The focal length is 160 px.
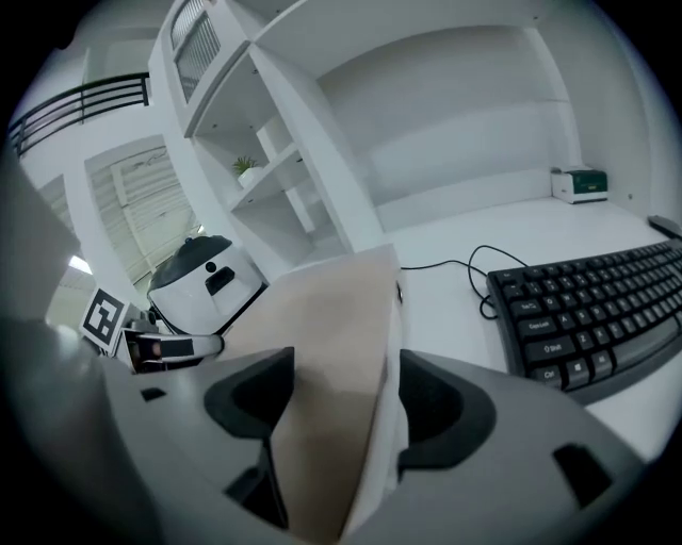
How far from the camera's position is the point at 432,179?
15.53 inches

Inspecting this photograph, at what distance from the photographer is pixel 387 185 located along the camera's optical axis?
0.46 meters

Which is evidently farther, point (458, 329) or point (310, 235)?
point (310, 235)

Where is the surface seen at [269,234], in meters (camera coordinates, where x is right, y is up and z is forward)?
(-0.220, 0.111, 0.438)

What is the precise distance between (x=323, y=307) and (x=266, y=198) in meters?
0.46

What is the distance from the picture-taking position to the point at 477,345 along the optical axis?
110 millimetres

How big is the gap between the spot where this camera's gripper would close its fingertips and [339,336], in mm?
9

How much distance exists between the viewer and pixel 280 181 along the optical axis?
0.34 meters

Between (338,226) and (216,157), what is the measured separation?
40.2cm

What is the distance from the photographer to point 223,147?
315 mm

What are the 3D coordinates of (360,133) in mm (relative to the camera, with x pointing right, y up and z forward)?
(48, 417, 391)

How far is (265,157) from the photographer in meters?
0.44

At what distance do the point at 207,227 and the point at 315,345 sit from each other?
1.46 m

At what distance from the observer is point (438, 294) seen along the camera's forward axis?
0.18m

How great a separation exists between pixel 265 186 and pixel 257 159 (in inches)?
8.56

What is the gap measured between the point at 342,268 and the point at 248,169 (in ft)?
1.14

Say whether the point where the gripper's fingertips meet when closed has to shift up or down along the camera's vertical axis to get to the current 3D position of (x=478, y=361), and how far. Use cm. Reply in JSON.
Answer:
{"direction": "down", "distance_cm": 2.0}

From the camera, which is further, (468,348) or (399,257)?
(399,257)

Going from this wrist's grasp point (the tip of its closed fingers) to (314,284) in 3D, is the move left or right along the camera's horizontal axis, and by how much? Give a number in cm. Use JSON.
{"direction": "left", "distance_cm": 2.4}

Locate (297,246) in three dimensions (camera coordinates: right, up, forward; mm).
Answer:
(-159, 89, 531)

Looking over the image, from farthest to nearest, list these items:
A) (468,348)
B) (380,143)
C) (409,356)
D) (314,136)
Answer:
(380,143) → (314,136) → (468,348) → (409,356)

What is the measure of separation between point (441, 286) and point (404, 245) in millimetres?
175

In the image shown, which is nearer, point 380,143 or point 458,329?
point 458,329

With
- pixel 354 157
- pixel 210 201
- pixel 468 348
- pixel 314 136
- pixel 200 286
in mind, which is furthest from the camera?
pixel 210 201

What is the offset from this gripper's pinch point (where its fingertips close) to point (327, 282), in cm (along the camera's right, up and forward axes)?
(-1.0, 4.3, 5.1)

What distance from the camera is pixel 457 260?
0.22 m

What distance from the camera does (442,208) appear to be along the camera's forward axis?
38.2 cm
